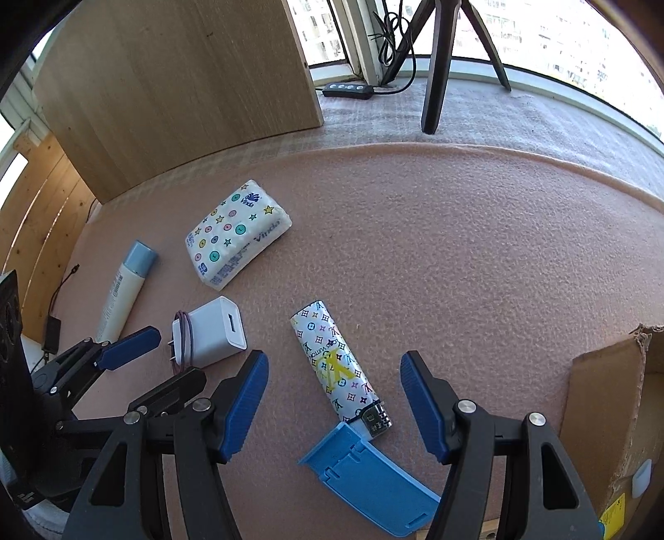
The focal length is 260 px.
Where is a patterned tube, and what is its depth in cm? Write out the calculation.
Pixel: (347, 387)
Endpoints: (320, 383), (357, 361)
Span in the image = sqrt((357 - 320)**2 + (383 - 361)**2) = 43 px
Physical span ~ 2.2 cm
Distance = focal length * physical span / span in the image = 260 * 2.2 / 43 = 13.3 cm
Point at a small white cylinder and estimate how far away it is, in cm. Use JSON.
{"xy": [132, 272], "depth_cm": 19.2}
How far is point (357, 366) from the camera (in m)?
0.13
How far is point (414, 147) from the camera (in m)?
0.19
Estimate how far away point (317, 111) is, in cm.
22.2
